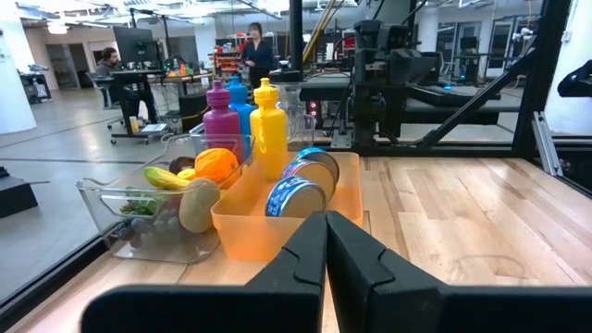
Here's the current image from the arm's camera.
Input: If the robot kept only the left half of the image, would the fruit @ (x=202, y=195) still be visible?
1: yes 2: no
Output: 1
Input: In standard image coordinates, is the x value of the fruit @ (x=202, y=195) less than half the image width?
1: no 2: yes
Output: 2
